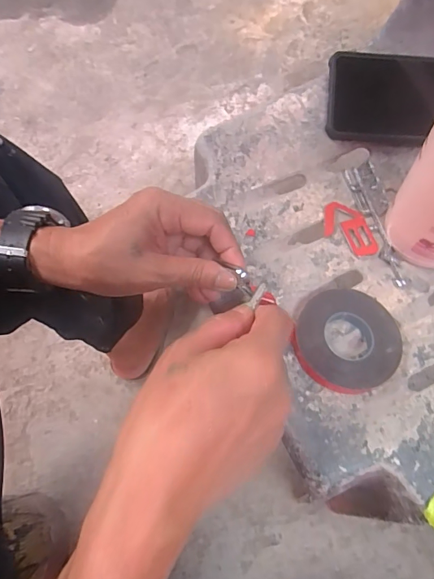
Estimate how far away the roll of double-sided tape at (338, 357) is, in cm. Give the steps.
Opposite edges: (291, 341), (402, 341)
Real span ≈ 8.8 cm
Apparent span = 402 - 291 = 111 px
Focal length ≈ 420 px
Depth = focal length * real span / apparent span = 420 * 8.8 / 111 = 33.3 cm
